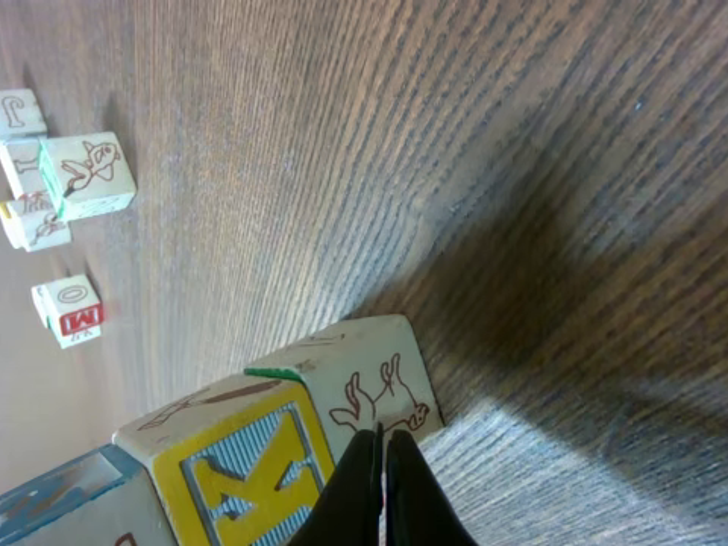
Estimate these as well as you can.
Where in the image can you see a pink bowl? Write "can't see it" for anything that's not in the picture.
can't see it
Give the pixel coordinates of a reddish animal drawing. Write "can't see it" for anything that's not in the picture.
(x=387, y=378)
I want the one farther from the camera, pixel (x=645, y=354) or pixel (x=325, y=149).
Pixel (x=325, y=149)
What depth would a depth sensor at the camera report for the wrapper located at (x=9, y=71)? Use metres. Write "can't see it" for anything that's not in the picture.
can't see it
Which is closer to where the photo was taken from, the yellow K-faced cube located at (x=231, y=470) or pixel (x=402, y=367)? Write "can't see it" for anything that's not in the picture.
The yellow K-faced cube located at (x=231, y=470)
